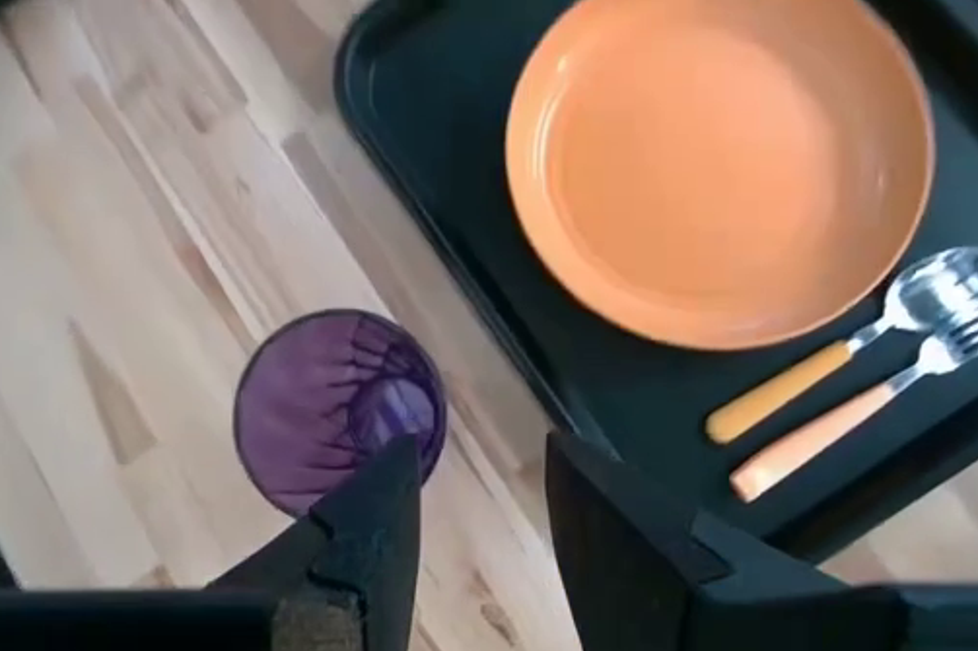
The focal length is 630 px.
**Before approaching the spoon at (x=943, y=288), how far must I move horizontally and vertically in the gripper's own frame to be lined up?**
In the gripper frame, pointing the fingers straight at the spoon at (x=943, y=288) calls for a shift of 30.1 cm to the right and 4.3 cm down.

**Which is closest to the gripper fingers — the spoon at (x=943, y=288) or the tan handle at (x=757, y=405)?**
My pick is the tan handle.

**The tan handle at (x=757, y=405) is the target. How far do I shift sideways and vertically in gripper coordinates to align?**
Move the gripper 19.0 cm to the right and 11.2 cm down.

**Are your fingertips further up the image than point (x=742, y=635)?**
Yes.

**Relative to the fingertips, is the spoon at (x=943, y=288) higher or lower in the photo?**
The spoon at (x=943, y=288) is higher in the photo.

